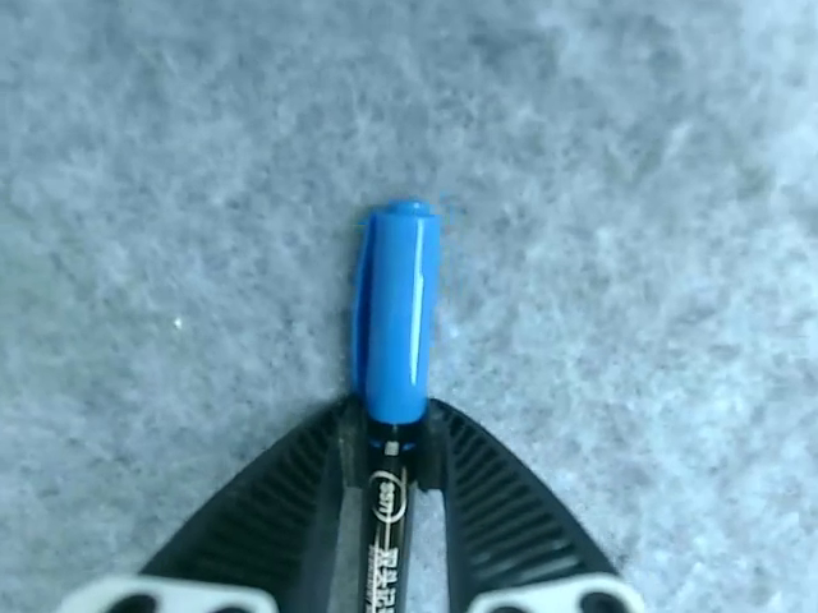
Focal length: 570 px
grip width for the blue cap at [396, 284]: 1.8 centimetres
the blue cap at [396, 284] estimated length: 4.6 centimetres
